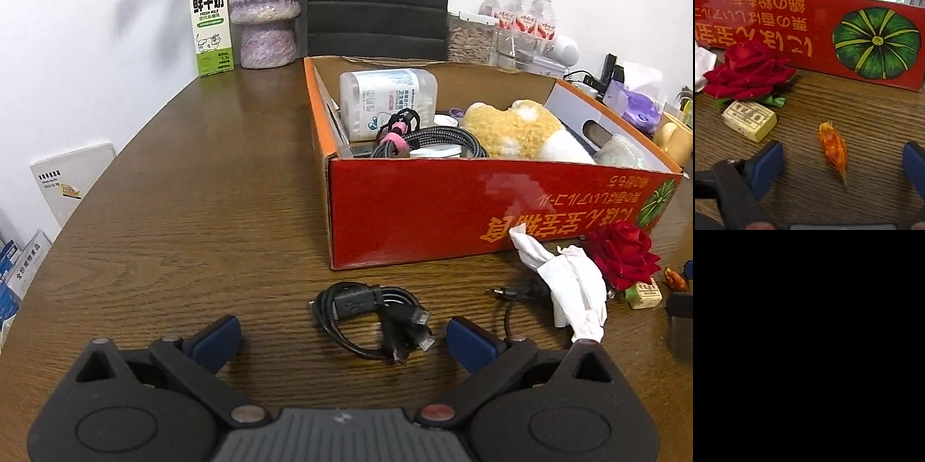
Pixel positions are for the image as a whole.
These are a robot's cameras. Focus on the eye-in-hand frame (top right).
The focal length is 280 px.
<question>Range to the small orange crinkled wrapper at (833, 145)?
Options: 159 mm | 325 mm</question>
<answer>159 mm</answer>
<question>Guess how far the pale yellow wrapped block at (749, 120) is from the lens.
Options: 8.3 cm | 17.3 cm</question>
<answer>17.3 cm</answer>
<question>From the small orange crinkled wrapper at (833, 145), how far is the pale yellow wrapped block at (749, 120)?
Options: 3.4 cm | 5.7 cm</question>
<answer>5.7 cm</answer>
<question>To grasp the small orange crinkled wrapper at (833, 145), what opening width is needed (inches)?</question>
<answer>0.6 in</answer>
